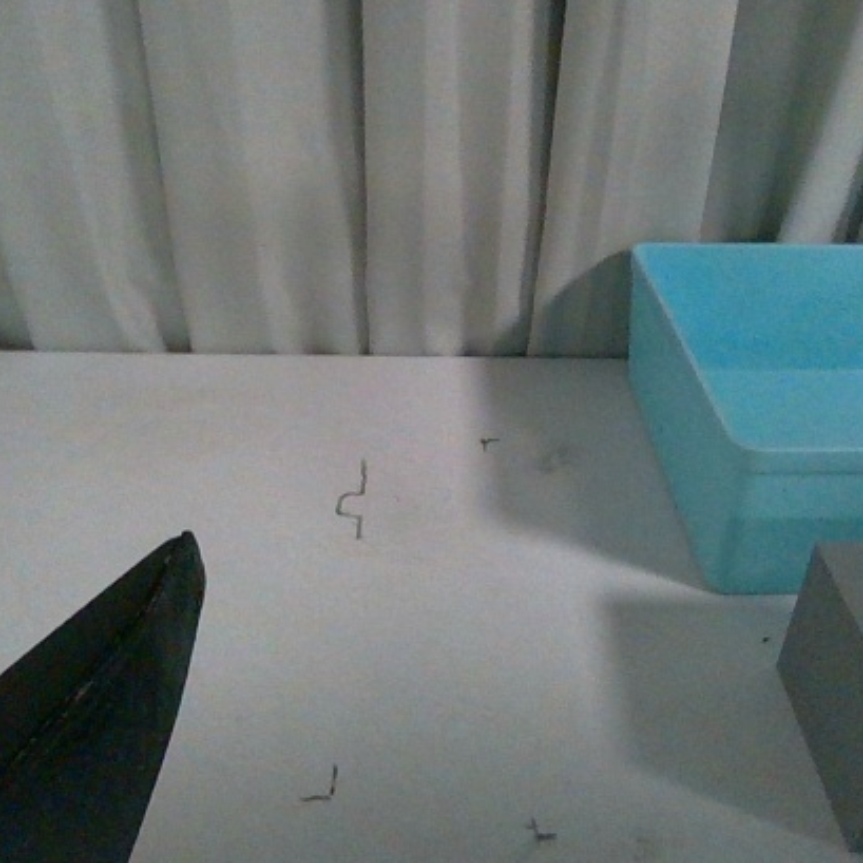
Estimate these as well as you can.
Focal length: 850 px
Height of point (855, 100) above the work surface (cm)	19.9
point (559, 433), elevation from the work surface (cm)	0.0
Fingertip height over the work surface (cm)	26.5
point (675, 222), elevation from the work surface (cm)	11.6
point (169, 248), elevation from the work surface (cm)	9.0
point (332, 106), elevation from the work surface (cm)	19.4
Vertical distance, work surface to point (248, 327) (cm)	2.6
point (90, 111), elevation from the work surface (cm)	19.1
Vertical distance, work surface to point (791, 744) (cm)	0.0
